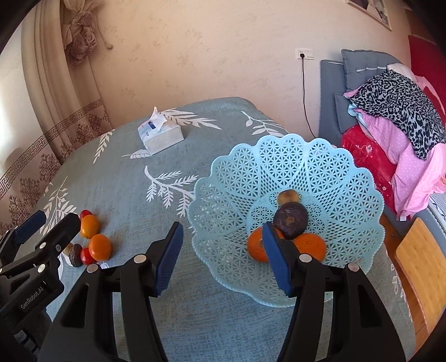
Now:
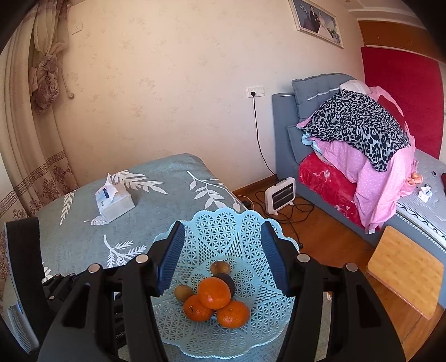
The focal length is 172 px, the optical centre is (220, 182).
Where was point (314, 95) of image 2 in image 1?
[363, 68]
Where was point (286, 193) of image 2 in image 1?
hidden
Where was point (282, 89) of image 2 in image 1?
[331, 56]
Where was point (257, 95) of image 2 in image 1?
[306, 57]
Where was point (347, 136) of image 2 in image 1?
[393, 114]
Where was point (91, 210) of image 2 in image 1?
[132, 145]
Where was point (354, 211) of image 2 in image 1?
[390, 193]
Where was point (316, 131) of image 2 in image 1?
[363, 104]
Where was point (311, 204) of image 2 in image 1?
hidden
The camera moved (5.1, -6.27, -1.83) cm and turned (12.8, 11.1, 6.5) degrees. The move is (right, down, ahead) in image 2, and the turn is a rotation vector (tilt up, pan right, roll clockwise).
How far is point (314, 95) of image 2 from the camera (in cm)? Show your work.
Same point in image 1: (363, 68)
Lens distortion: too large to triangulate
Depth ≈ 118.1 cm
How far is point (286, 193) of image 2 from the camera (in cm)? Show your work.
Same point in image 1: hidden, so can't triangulate
Depth ≈ 130.7 cm
